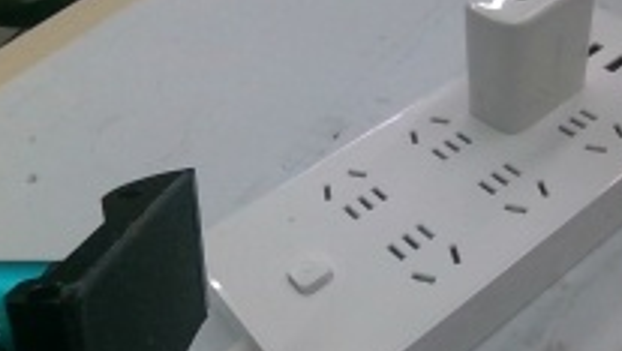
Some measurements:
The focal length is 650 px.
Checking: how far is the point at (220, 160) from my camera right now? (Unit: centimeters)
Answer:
31.3 cm
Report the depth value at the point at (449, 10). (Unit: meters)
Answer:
0.370 m
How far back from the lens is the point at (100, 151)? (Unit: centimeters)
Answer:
33.7 cm
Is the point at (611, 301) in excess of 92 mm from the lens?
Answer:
yes
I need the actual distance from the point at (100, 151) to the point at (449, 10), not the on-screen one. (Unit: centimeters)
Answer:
20.3 cm
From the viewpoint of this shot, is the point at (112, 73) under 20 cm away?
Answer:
no
